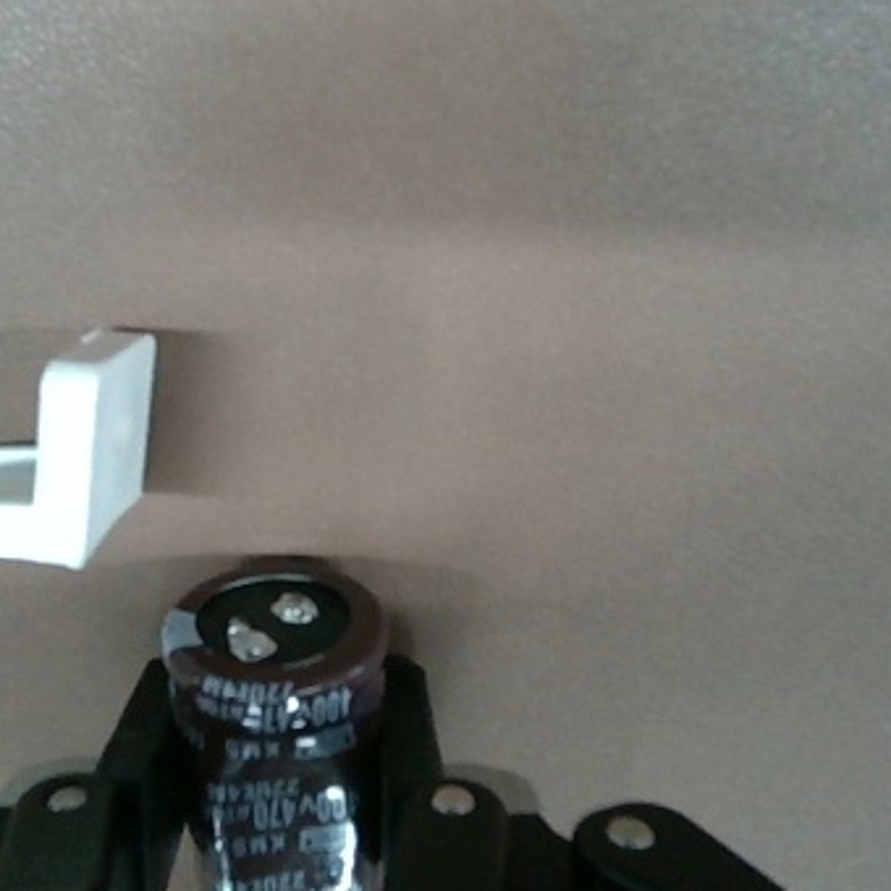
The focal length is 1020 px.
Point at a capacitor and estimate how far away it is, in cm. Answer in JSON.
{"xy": [276, 643], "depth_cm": 13.3}
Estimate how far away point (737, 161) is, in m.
0.13
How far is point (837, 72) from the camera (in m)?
0.13
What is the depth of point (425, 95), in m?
0.13
